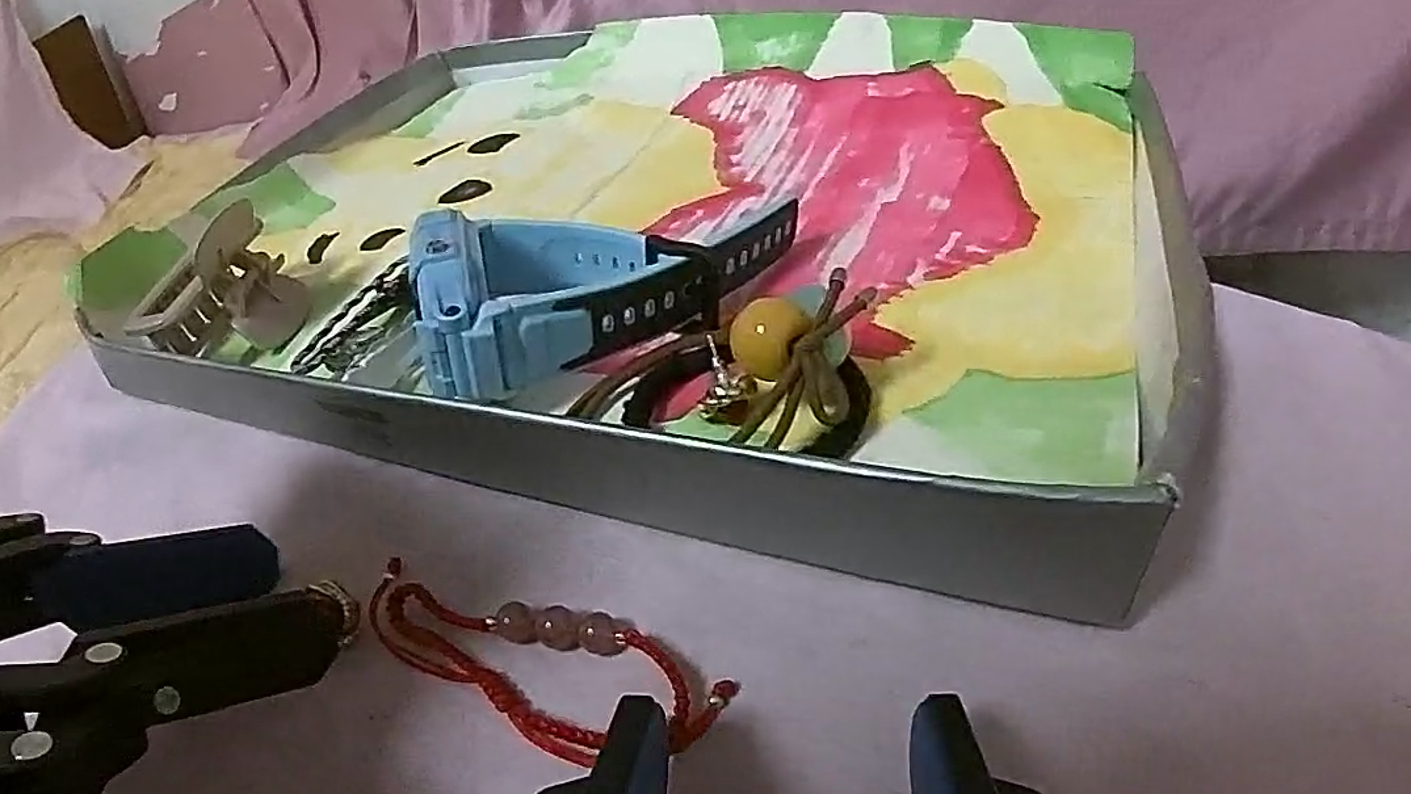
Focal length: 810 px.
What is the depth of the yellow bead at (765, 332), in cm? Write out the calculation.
Real size ≈ 1.7 cm
Edges: (743, 368), (786, 299)
Size in pixels = √((786 - 743)² + (368 - 299)²) = 81 px
Distance = focal length × real size / size in pixels = 810 × 1.7 / 81 = 17.0 cm
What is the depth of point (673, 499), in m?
0.149
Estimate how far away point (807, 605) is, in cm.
15.0
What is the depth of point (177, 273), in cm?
21.6
